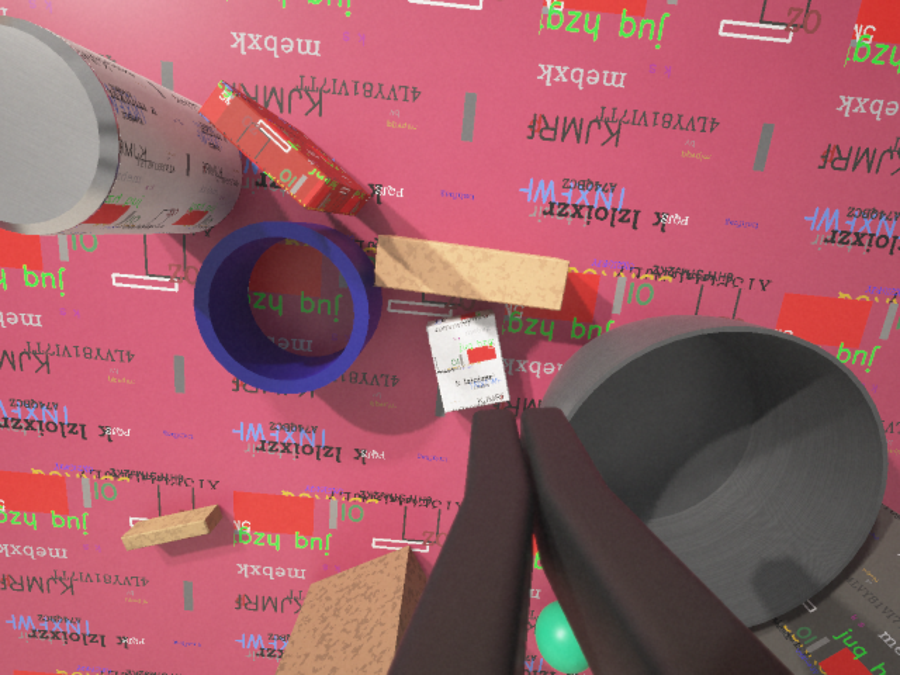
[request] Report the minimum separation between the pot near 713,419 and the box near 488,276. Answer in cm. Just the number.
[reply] 2.6
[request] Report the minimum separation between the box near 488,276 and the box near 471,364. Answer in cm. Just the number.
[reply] 0.9
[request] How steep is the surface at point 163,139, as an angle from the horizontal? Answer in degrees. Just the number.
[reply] 90
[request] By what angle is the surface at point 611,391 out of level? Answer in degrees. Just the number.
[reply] 0
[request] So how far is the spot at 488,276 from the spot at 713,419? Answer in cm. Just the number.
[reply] 18.2
